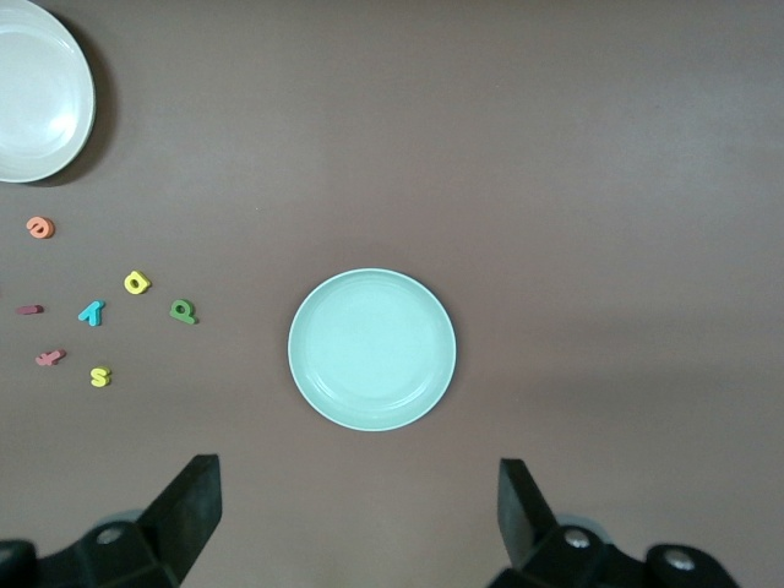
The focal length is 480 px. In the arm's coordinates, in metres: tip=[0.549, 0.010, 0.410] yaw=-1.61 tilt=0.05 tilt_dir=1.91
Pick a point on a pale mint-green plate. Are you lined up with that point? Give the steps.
Pale mint-green plate: pixel (371, 337)
Where the gripper would land: (398, 299)
Gap right in the image ≈ -0.033 m
Gap up in the image ≈ -0.046 m
Image right, in the arm's axes = (cos(yaw), sin(yaw)) = (cos(-1.61), sin(-1.61)) = (-0.039, -0.999)
Image up, in the arm's axes = (-sin(yaw), cos(yaw)) = (0.999, -0.039)
Move = gap right · image right + gap up · image up = -0.033 · (-0.039, -0.999) + (-0.046) · (0.999, -0.039) = (-0.045, 0.035) m
New position = tip + move = (0.549, 0.010) + (-0.045, 0.035) = (0.504, 0.045) m
Distance to move = √((-0.045)² + 0.035²) = 0.057 m
Lined up (within 0.02 m)? 0.057 ≥ 0.02, so no
